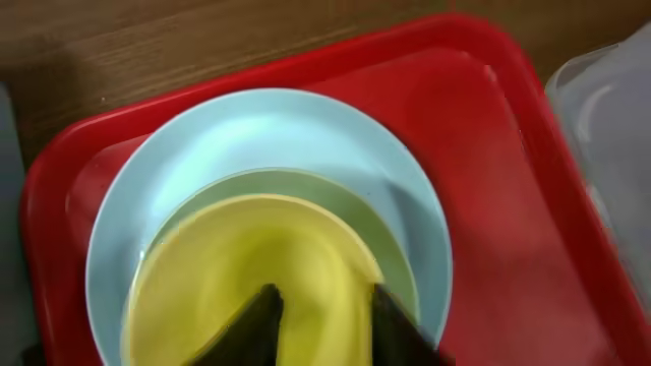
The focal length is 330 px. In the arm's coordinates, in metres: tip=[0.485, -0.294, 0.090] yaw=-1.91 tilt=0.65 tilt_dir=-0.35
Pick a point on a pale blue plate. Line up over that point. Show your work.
Pale blue plate: pixel (275, 132)
Going straight down, the gripper lands at: (322, 275)
Gap right in the image ≈ -0.027 m
Gap up in the image ≈ 0.077 m
Image right, in the arm's axes = (cos(yaw), sin(yaw)) = (cos(-1.91), sin(-1.91)) = (-0.333, -0.943)
Image up, in the arm's axes = (-sin(yaw), cos(yaw)) = (0.943, -0.333)
Move = gap right × image right + gap up × image up = -0.027 × (-0.333, -0.943) + 0.077 × (0.943, -0.333) = (0.082, 0.000) m
Target = tip + move = (0.485, -0.294) + (0.082, 0.000) = (0.567, -0.294) m
Length of the move = √(0.082² + 0.000²) = 0.082 m
Lined up before the move (within 0.02 m)? 0.082 ≥ 0.02, so no
